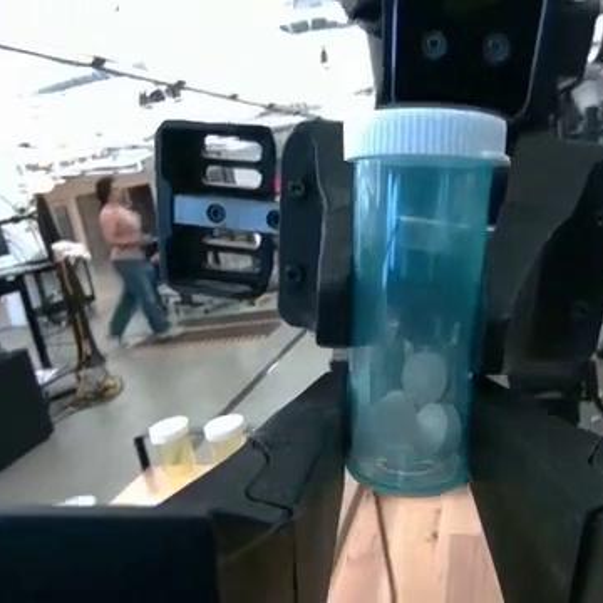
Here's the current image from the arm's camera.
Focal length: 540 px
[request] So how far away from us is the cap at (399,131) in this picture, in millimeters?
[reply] 84mm
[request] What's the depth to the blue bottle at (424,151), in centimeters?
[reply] 8.4cm
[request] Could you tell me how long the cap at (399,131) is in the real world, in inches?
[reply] 1.1in
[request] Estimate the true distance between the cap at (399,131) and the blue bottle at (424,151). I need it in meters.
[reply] 0.005m
